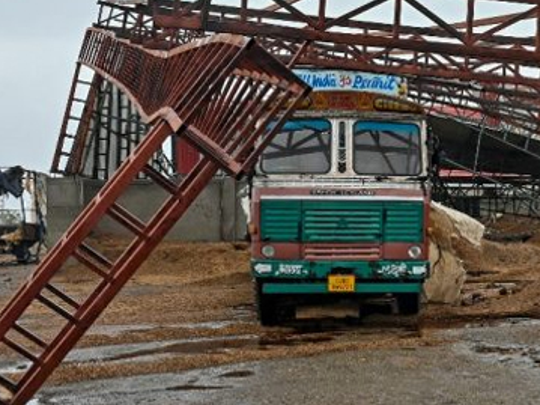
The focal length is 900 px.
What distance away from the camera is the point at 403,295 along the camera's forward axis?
41.1 feet

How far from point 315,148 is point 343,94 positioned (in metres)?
0.82

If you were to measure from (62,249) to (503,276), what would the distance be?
13792 mm

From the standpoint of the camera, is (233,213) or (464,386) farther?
(233,213)

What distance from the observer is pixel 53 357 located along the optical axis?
7.57 m

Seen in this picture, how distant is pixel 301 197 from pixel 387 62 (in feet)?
30.5

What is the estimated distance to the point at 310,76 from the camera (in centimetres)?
1194

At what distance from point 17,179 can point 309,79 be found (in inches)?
727

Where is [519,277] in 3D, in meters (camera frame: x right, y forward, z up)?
(5.15, 19.01, -1.55)

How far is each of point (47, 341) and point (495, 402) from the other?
6.03 m

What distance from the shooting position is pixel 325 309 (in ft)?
41.0

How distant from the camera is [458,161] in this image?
94.3 feet

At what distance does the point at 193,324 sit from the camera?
42.7 ft

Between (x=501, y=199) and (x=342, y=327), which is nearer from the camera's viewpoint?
(x=342, y=327)

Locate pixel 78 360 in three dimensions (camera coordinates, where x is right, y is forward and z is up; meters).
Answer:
(-2.15, 10.05, -1.78)

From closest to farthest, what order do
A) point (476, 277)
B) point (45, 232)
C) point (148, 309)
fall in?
1. point (148, 309)
2. point (476, 277)
3. point (45, 232)

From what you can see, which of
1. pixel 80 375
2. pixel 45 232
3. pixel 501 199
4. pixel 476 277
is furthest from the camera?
pixel 501 199

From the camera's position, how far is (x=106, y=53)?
16876mm

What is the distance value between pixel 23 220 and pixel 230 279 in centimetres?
1097

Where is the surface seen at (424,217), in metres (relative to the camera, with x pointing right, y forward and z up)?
(2.01, 11.90, -0.20)

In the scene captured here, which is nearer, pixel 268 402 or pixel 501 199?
pixel 268 402

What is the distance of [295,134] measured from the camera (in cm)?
1200

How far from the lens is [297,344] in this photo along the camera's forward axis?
1097cm
